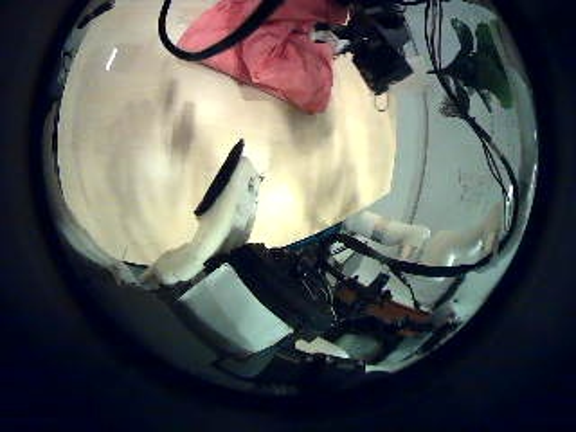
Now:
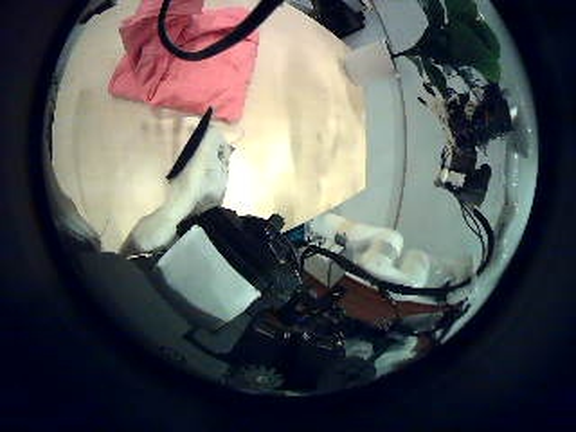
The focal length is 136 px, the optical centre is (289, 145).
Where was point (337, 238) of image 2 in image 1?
[374, 235]
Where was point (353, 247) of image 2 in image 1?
[388, 244]
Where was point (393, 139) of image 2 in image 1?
[414, 148]
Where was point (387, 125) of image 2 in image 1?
[410, 134]
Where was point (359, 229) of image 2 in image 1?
[394, 225]
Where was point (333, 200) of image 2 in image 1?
[368, 199]
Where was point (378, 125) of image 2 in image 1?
[402, 133]
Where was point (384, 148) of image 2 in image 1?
[405, 156]
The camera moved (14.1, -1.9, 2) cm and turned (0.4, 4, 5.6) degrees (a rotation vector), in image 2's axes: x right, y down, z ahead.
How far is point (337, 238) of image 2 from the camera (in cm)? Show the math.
Match in image 1: (374, 235)
Lens distortion: too large to triangulate
Depth ~ 36.4 cm
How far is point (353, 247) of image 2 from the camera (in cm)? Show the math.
Match in image 1: (388, 244)
Lens distortion: too large to triangulate
Depth ~ 31.0 cm
